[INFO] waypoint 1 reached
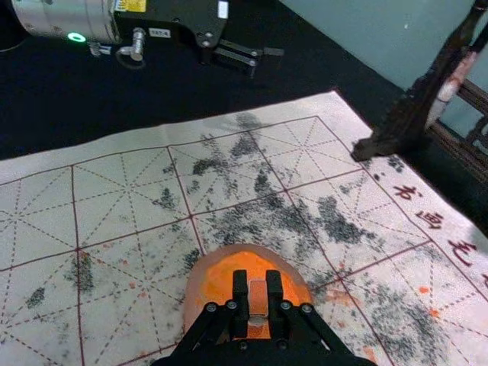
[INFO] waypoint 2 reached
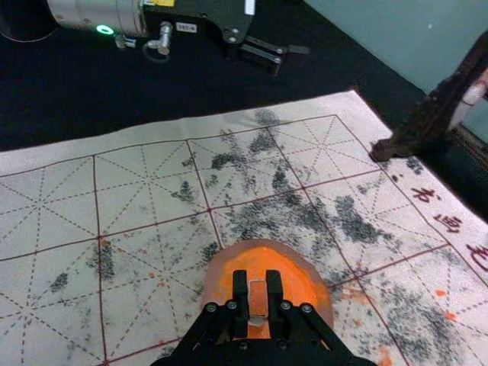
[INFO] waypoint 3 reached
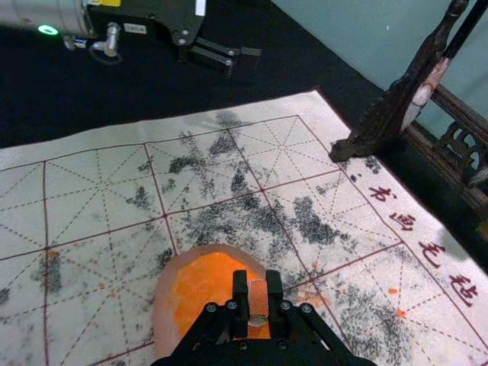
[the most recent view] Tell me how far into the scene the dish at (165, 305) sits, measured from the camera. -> 8.3 in.
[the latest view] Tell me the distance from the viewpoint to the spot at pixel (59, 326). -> 8.2 in.
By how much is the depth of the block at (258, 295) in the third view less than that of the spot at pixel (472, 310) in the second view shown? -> 3.4 in.
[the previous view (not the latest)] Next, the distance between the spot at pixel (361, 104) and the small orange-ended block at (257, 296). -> 13.5 in.
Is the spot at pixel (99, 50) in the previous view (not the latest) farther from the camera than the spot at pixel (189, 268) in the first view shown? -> Yep.
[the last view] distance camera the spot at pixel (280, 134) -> 14.3 in.
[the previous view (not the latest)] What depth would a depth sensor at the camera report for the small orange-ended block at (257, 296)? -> 5.7 in.
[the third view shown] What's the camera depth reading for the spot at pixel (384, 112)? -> 11.9 in.
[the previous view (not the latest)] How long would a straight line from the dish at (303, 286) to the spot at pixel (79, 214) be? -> 8.0 in.
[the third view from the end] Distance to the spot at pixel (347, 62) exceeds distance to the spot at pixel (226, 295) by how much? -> 10.8 in.
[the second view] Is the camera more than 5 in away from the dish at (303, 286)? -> Yep.
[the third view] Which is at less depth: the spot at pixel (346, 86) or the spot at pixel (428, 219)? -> The spot at pixel (428, 219).
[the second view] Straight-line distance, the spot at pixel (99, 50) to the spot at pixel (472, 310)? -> 21.5 in.
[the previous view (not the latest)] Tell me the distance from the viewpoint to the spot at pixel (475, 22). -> 14.1 in.
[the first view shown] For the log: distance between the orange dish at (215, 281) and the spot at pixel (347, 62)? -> 16.7 in.
